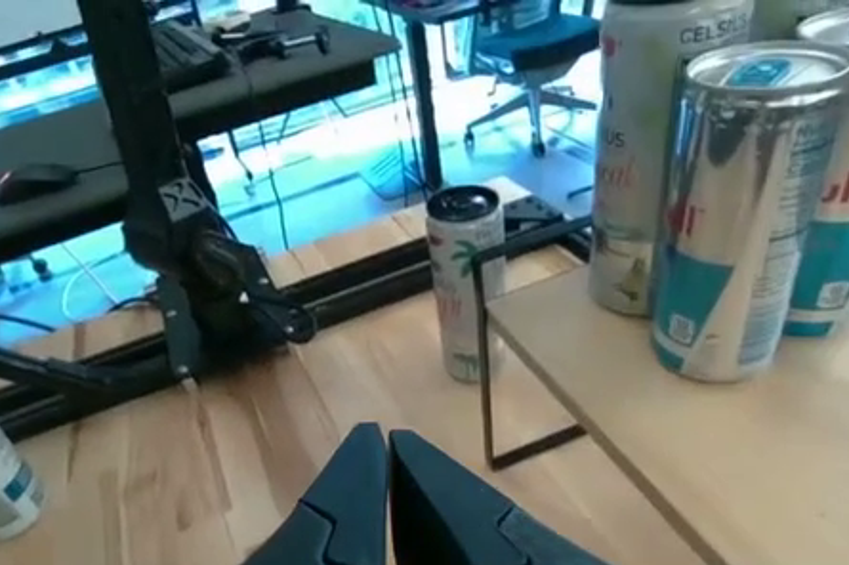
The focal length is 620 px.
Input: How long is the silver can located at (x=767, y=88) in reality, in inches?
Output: 5.5 inches
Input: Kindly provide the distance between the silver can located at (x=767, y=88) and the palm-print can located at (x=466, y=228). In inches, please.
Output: 9.3 inches
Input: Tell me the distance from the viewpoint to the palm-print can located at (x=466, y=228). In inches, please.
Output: 17.4 inches
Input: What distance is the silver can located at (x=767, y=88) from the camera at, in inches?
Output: 8.3 inches
